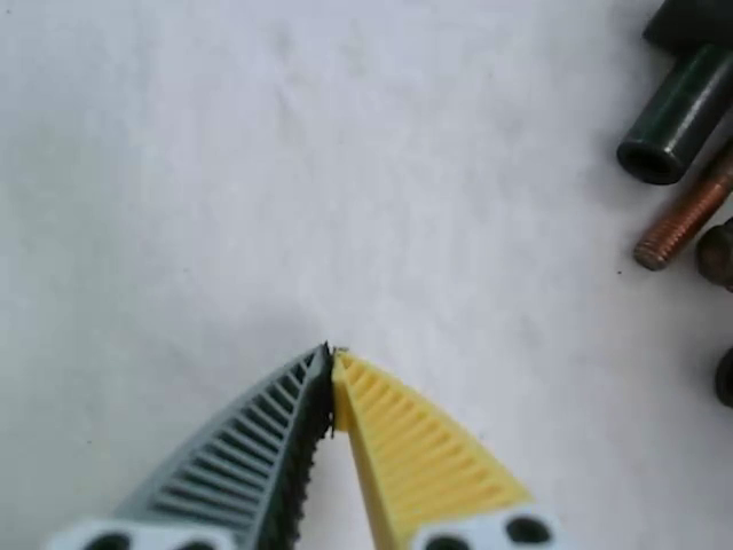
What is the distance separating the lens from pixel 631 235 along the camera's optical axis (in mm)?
145

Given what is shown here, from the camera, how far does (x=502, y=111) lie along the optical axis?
15.5 cm

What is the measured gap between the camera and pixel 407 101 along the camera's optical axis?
0.518 feet

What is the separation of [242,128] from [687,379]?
14.5cm

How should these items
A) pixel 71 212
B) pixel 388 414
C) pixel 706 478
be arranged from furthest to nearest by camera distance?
pixel 71 212 → pixel 706 478 → pixel 388 414

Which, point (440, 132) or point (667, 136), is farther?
point (440, 132)

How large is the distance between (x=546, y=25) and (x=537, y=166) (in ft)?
0.149

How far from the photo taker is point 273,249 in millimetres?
152

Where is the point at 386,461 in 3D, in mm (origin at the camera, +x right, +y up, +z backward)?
(3, -32, -89)

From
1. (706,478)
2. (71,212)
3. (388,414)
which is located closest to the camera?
(388,414)

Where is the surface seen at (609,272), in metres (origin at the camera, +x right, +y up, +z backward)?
(0.067, 0.001, -0.144)

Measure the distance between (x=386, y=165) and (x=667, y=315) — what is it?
0.088 m

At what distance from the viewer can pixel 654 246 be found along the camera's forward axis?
0.138 metres

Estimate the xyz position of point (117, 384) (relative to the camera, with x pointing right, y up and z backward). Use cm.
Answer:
(-7.1, -3.0, -14.8)

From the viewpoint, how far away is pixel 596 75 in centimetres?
15.5

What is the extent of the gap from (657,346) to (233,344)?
117 mm

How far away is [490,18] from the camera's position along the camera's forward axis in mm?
161

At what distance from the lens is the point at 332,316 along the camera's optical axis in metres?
0.147

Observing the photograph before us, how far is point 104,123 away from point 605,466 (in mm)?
177

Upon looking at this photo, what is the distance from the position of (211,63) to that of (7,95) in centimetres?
6.8

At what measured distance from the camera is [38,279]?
15.6 cm

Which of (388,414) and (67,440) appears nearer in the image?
(388,414)
